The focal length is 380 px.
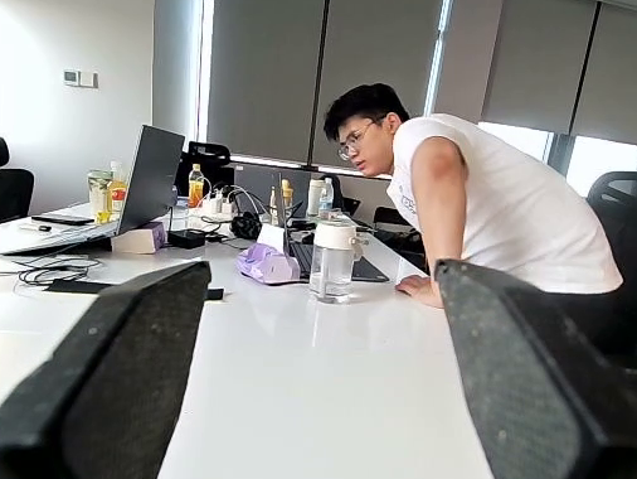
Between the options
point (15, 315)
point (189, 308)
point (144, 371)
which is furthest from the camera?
point (15, 315)

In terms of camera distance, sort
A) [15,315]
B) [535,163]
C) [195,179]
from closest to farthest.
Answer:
[15,315] < [535,163] < [195,179]

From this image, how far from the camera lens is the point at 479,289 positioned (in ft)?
0.254

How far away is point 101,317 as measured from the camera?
6.9 centimetres

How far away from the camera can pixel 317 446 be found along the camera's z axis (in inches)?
13.53

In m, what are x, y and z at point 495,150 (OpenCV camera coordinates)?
(0.416, -0.208, 0.886)

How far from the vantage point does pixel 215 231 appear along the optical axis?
1.201 m

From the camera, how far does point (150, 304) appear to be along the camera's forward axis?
75 millimetres

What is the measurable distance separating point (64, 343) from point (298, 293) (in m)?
0.702

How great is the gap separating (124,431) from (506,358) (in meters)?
0.068

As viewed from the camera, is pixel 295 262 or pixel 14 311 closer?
pixel 14 311

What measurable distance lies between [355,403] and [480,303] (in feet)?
1.231

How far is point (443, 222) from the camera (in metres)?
0.737

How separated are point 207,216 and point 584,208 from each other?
1.148m

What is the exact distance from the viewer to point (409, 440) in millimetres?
365

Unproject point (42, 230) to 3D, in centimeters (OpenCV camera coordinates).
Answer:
(-70.9, -2.4, 101.4)

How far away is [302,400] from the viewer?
412 millimetres

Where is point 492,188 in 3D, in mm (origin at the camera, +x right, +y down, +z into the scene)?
(405, -119, 875)

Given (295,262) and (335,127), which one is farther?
(335,127)

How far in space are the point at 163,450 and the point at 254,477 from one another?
0.270 meters

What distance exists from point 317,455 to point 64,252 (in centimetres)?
76.4

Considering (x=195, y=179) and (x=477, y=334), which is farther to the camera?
(x=195, y=179)

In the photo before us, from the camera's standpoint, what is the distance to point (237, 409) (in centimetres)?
38.7
